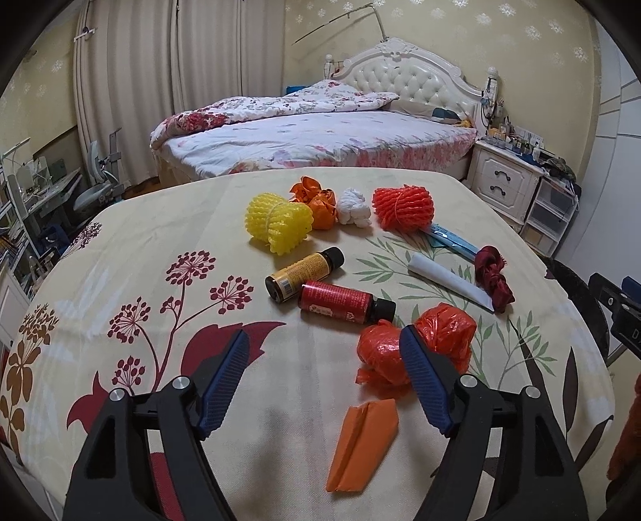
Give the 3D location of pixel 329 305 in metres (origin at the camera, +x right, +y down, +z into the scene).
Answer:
(0.004, 0.025, 0.175)

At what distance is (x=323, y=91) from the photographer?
75.38 inches

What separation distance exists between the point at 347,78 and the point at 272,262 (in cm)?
274.2

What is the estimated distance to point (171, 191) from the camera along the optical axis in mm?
379

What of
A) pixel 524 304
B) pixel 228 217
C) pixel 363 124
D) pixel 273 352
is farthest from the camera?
pixel 363 124

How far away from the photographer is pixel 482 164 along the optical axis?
132.5 centimetres

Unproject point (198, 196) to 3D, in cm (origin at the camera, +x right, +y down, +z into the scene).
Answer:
(-20.7, -12.1, 35.4)

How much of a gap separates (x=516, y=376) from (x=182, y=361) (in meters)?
0.26

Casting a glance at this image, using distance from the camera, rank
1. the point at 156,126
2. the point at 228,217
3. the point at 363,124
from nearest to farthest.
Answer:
the point at 228,217 < the point at 363,124 < the point at 156,126

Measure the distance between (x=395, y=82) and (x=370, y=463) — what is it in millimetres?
2525

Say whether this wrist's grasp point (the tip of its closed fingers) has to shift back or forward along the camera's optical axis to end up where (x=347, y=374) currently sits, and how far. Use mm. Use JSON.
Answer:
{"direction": "forward", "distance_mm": 21}

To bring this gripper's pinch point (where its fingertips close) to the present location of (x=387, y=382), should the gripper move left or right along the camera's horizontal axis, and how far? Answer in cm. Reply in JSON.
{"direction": "right", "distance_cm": 4.1}

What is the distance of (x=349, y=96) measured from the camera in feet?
5.97

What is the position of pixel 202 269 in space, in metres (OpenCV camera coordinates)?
(-0.122, -0.001, 0.226)

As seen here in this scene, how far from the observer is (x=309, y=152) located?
1.842ft

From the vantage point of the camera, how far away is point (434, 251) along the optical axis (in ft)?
0.82

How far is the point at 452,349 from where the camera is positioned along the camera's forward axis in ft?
0.41

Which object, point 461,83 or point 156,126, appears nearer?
point 461,83

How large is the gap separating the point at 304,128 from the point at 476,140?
127.7 centimetres

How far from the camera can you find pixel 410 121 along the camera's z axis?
1226 millimetres

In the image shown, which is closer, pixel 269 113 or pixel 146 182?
pixel 269 113

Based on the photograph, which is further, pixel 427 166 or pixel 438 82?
pixel 438 82

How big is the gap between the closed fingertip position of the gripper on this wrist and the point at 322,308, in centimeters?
4.7

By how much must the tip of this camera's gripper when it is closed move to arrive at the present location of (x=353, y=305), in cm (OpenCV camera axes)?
(2.1, -0.9, 4.1)

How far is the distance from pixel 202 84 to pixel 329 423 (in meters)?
2.95

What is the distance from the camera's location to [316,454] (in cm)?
11.2

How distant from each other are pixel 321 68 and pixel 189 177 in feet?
8.79
